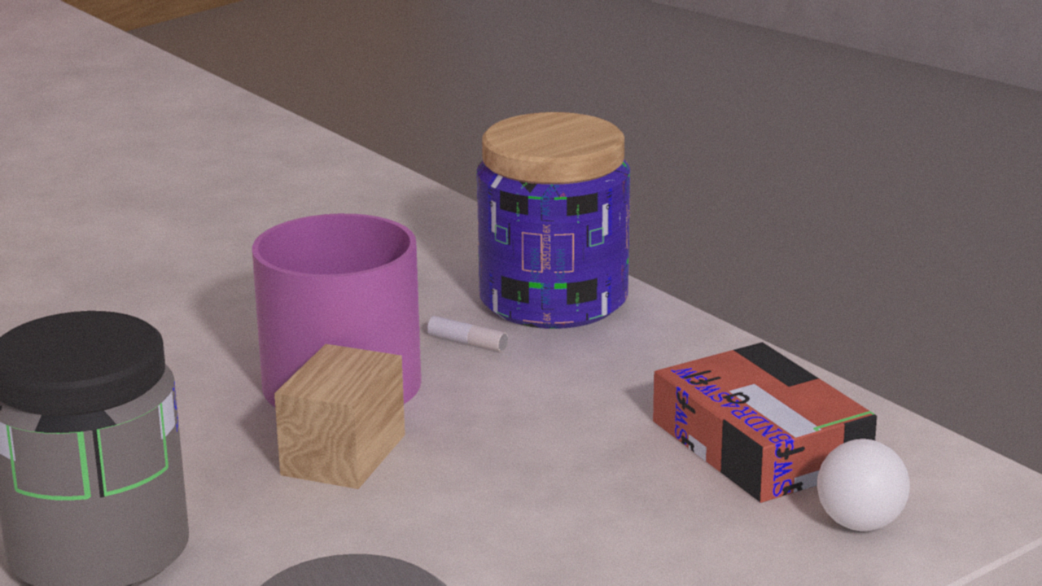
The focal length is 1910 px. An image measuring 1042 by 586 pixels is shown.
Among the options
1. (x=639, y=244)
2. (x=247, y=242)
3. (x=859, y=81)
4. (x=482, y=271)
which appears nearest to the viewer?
(x=482, y=271)

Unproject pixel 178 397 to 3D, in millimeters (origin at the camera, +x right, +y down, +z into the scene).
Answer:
(-172, 53, 960)

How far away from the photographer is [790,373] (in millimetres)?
914

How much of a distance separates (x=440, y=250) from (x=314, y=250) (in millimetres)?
161

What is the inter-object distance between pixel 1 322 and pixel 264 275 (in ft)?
0.667

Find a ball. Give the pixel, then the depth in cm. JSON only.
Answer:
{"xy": [863, 485], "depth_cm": 81.5}

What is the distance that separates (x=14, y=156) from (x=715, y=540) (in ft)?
2.140

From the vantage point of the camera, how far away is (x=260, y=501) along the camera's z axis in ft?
2.841

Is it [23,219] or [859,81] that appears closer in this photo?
[23,219]

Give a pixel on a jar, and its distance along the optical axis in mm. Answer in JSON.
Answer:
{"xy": [89, 452], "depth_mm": 763}

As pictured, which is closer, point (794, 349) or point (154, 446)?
point (154, 446)

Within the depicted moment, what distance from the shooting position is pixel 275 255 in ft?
3.163

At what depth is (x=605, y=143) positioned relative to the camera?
3.303 ft

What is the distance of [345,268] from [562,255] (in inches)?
4.51

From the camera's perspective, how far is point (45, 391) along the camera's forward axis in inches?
29.69

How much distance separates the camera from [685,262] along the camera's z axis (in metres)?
2.868

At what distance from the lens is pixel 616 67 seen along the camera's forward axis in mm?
3750

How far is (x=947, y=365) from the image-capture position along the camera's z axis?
8.354ft

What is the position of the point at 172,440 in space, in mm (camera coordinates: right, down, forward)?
(-145, 62, 796)
